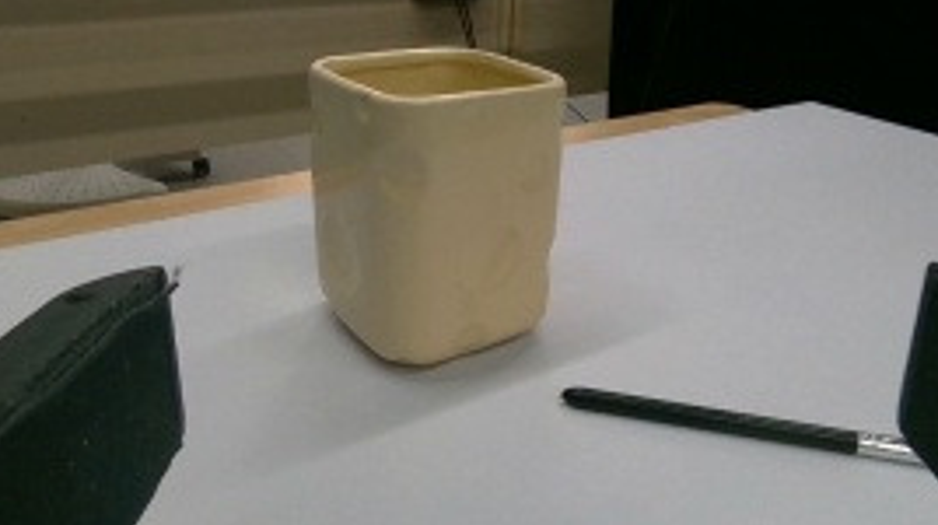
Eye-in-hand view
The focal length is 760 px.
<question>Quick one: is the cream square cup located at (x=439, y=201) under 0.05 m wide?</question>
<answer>No</answer>
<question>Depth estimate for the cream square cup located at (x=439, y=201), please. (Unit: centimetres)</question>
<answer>It's about 26.5 cm away.</answer>
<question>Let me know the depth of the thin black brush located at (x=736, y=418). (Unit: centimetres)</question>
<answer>The camera is 26.9 cm from the thin black brush located at (x=736, y=418).</answer>
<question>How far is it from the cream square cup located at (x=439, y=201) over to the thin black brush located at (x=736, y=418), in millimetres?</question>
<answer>About 131 mm.</answer>
